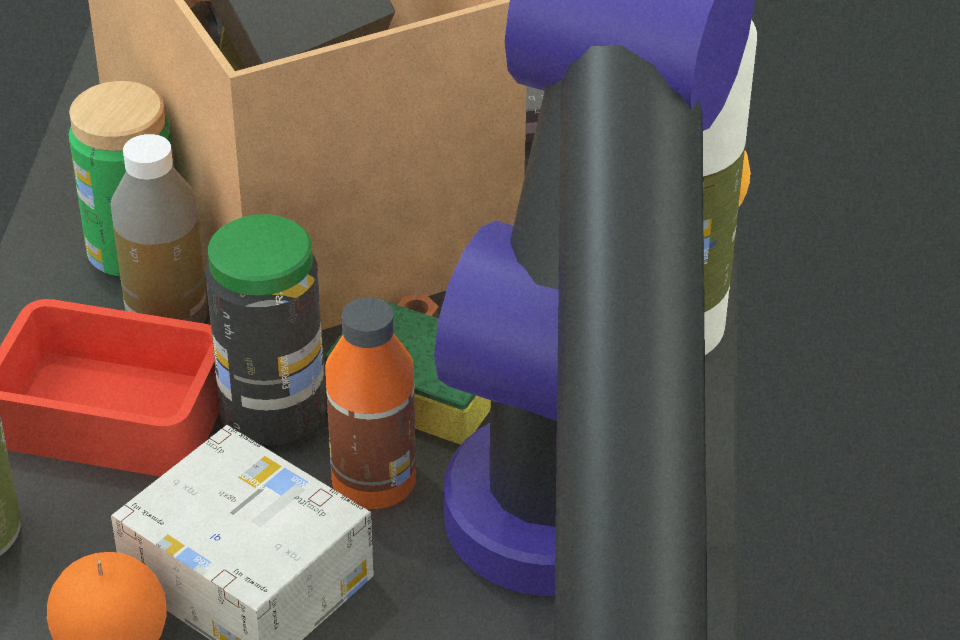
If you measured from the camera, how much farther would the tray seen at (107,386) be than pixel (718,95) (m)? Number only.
0.2
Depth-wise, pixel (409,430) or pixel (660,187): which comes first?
pixel (660,187)
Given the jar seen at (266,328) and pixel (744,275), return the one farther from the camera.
pixel (744,275)
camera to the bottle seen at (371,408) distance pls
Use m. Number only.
1.2
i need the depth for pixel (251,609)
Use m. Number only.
1.2
